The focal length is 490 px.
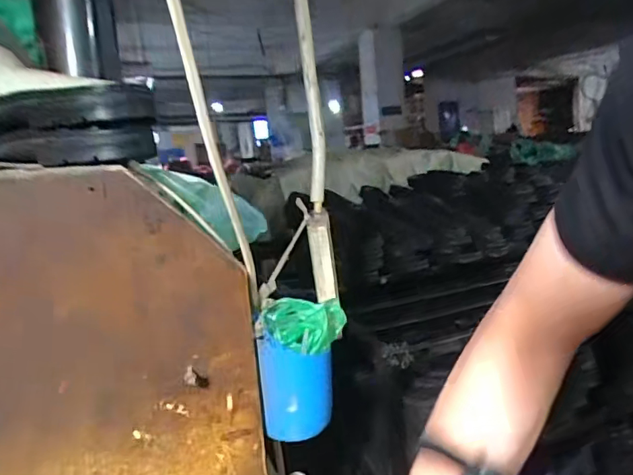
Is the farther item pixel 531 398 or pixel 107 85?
pixel 107 85

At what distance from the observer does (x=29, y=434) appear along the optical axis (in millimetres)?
441

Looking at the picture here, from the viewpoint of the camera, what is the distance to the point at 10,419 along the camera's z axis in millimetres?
435

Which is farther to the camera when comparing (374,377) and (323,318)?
(374,377)

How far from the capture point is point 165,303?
0.459 meters

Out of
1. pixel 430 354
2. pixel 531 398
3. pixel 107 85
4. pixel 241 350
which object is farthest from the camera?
pixel 430 354

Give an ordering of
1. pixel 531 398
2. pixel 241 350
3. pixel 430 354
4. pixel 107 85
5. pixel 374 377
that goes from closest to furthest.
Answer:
pixel 531 398 → pixel 107 85 → pixel 241 350 → pixel 430 354 → pixel 374 377

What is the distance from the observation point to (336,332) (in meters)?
0.557

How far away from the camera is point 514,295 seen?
0.389 m

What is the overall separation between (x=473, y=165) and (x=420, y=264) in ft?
5.009

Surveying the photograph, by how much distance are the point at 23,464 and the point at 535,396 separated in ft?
1.438

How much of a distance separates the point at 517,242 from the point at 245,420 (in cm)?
108.2

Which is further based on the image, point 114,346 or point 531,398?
point 114,346

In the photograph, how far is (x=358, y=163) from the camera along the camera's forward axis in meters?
2.648

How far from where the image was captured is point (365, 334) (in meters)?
0.842

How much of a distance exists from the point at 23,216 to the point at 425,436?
366 mm

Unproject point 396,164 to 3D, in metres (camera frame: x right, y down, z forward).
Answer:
(0.434, -0.393, 2.612)

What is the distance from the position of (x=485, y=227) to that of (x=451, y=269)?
23.1 cm

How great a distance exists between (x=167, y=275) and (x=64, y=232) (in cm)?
9.0

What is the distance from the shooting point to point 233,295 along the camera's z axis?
1.590 ft

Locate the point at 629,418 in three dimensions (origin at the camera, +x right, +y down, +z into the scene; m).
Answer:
(0.673, 0.389, 1.008)

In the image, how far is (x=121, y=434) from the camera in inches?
18.43

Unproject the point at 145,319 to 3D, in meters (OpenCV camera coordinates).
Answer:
(-0.154, 0.074, 0.455)
